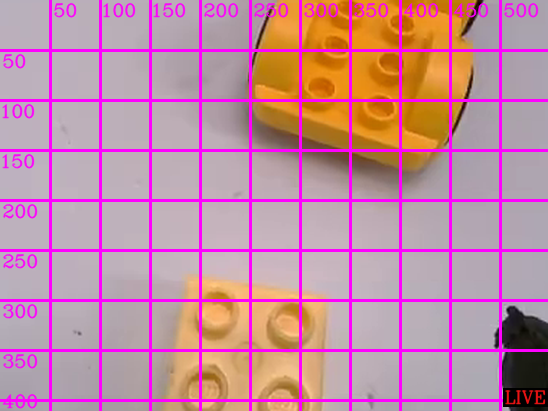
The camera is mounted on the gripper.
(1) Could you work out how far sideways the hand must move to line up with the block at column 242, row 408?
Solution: The lateral offset of the block at column 242, row 408 from the gripper fingertips is 2 mm right.
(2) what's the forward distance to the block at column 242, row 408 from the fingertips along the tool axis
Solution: The along-axis distance from the fingertips to the block at column 242, row 408 works out to 6 mm.
